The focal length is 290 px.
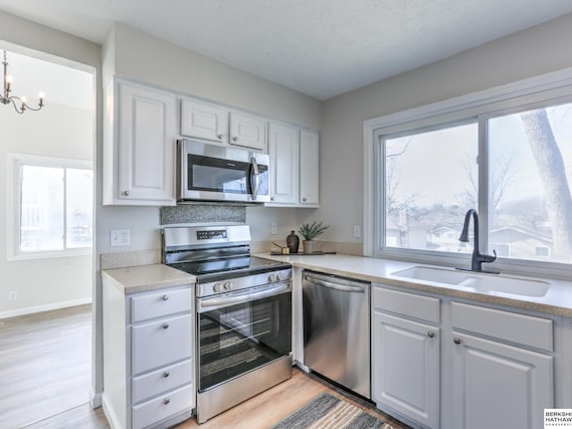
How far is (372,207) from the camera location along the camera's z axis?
2.67 meters

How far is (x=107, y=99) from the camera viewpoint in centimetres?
202

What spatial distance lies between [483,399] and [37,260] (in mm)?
4966

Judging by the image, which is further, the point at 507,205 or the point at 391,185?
the point at 391,185

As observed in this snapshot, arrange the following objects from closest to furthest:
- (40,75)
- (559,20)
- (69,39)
(559,20) < (69,39) < (40,75)

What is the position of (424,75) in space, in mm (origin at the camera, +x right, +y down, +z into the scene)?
(1105, -1102, 2290)

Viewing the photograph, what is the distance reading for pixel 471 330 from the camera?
4.76 ft

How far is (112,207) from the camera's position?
2.11 meters

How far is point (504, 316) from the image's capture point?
134 cm

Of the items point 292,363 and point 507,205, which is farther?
point 292,363

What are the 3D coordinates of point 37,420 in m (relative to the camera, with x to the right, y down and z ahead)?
(-1.55, 1.29, 1.92)

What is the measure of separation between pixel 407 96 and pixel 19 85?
4.13m

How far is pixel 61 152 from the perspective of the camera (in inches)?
166

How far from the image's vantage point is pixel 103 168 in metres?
2.07

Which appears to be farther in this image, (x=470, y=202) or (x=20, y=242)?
(x=20, y=242)

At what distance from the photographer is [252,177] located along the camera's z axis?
95.4 inches

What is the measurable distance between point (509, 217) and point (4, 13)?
133 inches

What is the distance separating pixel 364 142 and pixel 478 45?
1061 millimetres

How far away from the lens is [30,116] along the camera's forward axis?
3930 millimetres

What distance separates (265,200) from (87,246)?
10.9ft

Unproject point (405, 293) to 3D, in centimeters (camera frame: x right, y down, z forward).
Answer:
(71, 47, 171)

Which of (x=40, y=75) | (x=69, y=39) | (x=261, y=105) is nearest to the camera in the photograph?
(x=69, y=39)

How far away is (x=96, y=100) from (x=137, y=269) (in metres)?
1.19
